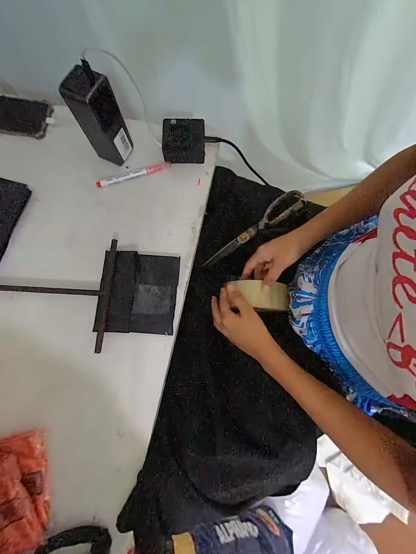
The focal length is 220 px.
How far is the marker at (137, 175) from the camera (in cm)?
41.7
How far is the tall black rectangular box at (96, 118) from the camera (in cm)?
36.1
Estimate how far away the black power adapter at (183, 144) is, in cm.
42.0
